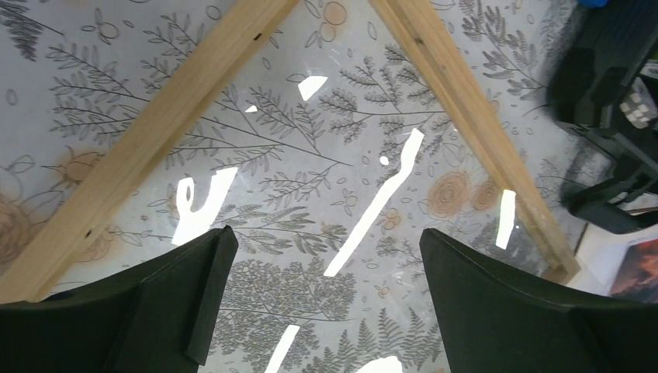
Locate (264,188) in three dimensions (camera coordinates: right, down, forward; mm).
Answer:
(-40, -1, 199)

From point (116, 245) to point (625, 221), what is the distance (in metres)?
0.45

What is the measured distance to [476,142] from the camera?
0.24 metres

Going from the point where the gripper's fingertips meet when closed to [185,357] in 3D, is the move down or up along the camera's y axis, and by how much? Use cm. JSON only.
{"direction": "down", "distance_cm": 3.3}

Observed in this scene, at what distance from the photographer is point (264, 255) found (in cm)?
21.7

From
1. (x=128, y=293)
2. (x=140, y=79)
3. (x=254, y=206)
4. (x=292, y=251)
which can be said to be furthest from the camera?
(x=292, y=251)

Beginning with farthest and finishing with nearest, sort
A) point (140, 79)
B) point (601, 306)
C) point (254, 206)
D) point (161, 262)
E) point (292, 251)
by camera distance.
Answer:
point (292, 251) → point (254, 206) → point (140, 79) → point (161, 262) → point (601, 306)

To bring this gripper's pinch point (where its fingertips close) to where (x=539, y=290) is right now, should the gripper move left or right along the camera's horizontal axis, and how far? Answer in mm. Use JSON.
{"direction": "right", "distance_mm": 51}

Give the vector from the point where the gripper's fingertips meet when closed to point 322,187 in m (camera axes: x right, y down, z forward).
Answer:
(-0.003, -0.020, 0.065)

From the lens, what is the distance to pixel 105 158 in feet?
0.52

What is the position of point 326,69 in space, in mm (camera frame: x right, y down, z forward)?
(-2, -67, 186)

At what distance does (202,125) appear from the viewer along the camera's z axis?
172 mm

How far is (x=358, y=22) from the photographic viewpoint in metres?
0.18

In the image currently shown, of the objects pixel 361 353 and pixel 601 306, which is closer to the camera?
pixel 601 306

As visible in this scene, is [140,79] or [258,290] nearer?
[140,79]

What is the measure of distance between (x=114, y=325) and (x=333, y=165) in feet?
0.51

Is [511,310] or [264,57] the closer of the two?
[511,310]

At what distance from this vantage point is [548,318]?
6.3 cm

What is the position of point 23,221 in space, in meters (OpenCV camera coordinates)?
(-0.147, 0.015, 0.159)

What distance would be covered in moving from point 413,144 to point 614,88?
12.9 centimetres

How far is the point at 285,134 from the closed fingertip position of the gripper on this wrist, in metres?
0.07

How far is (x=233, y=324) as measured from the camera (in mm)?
229

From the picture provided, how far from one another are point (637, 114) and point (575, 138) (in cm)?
7.3

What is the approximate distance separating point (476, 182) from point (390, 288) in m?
0.11

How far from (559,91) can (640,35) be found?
0.05 meters

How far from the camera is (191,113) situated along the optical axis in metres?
0.17

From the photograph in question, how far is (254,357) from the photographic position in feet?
0.81
